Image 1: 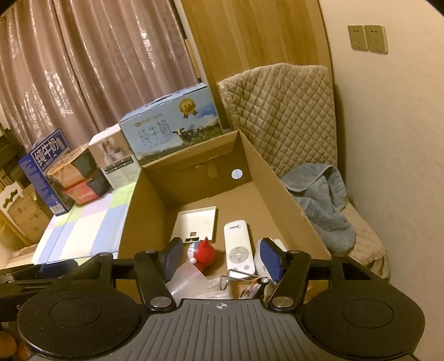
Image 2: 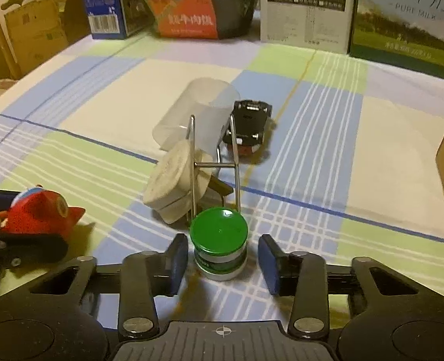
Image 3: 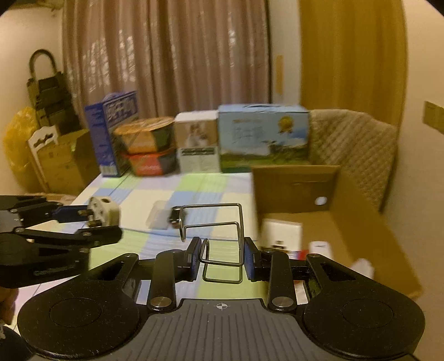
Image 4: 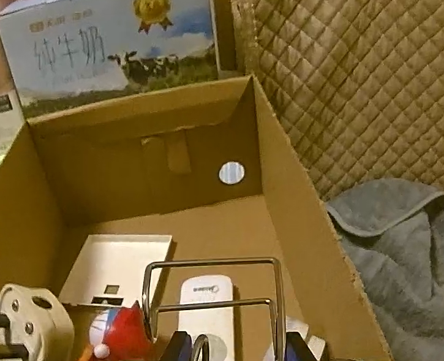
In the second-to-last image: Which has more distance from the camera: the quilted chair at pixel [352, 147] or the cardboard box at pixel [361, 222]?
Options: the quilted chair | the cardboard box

the quilted chair

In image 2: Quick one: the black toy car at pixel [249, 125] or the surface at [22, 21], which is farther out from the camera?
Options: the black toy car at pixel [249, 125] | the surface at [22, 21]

the surface at [22, 21]

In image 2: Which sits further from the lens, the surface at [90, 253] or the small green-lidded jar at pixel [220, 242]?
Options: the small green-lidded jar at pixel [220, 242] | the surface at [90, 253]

the surface at [90, 253]

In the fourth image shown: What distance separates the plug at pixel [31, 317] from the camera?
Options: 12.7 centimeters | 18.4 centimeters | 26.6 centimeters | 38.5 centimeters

18.4 centimeters

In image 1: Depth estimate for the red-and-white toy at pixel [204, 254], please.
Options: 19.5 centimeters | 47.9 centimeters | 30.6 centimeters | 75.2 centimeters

30.6 centimeters

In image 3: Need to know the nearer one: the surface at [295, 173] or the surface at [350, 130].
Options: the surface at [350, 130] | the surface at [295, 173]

the surface at [295, 173]

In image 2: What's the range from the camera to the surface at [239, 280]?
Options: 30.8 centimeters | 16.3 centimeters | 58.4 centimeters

16.3 centimeters

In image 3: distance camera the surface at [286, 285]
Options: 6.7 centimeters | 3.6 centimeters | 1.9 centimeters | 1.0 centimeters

6.7 centimeters

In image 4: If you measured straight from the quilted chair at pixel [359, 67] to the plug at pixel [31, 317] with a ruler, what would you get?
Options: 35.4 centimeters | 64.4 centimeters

64.4 centimeters

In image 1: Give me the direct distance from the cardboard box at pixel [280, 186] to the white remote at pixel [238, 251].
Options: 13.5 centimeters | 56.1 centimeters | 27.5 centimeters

13.5 centimeters

